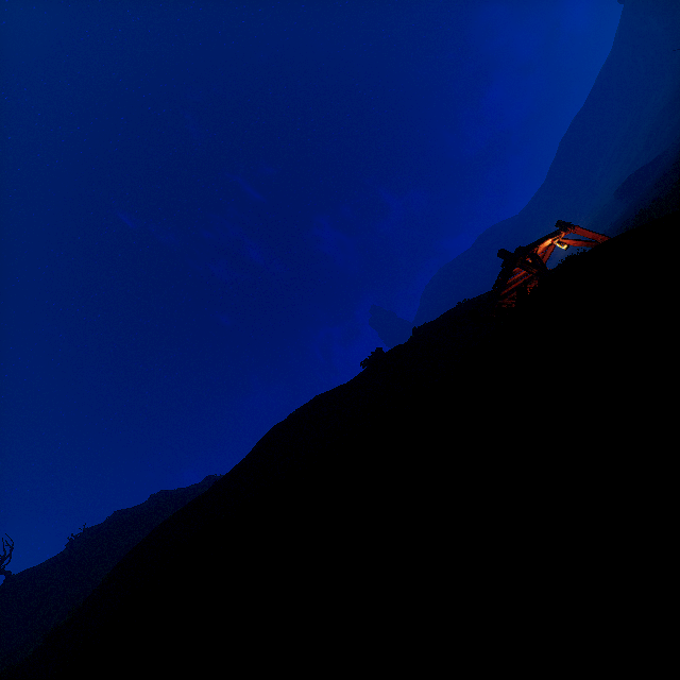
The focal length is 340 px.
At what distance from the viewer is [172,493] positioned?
32750mm

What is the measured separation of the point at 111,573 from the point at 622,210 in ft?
217

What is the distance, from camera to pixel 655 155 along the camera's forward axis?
2007 inches

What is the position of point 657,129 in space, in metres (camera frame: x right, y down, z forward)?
(50.87, -33.83, 54.53)

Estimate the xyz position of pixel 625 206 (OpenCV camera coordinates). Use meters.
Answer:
(40.56, -18.96, 48.34)

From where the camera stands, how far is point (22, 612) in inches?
872

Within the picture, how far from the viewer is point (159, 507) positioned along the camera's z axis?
30.2 m

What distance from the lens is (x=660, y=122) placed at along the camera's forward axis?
54.2 meters

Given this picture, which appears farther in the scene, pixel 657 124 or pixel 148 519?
pixel 657 124

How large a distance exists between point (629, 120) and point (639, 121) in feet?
21.7

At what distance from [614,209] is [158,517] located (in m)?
72.3

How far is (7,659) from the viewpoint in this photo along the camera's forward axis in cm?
1798

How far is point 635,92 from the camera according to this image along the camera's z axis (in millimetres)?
71625

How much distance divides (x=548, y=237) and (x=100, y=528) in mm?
37325

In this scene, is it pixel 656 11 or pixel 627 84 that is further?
pixel 627 84

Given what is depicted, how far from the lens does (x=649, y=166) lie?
147 feet

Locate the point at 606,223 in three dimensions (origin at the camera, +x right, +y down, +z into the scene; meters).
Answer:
(41.59, -18.18, 53.12)

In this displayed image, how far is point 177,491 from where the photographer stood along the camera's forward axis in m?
33.0

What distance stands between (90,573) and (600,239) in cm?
3518

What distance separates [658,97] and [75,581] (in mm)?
104166

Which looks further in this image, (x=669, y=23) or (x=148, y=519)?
(x=669, y=23)

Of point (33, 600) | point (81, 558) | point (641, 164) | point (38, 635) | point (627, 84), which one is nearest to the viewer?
point (38, 635)

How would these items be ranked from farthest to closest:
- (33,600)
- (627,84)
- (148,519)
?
(627,84) > (148,519) > (33,600)
